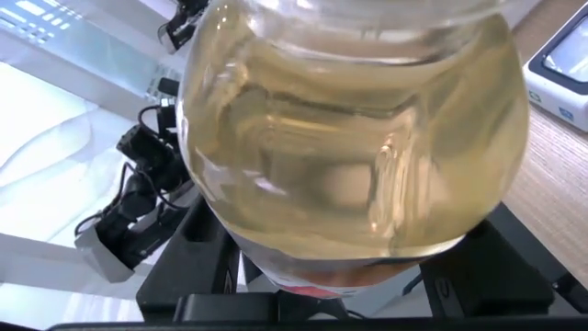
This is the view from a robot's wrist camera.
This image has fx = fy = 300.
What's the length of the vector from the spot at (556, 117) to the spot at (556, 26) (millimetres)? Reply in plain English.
155 millimetres

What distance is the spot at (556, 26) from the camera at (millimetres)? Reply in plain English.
Looks like 431 millimetres.

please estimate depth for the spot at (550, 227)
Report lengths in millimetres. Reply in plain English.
Looks like 340 millimetres.

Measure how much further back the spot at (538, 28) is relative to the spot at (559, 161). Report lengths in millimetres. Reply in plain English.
The spot at (538, 28) sits 84 millimetres further back.

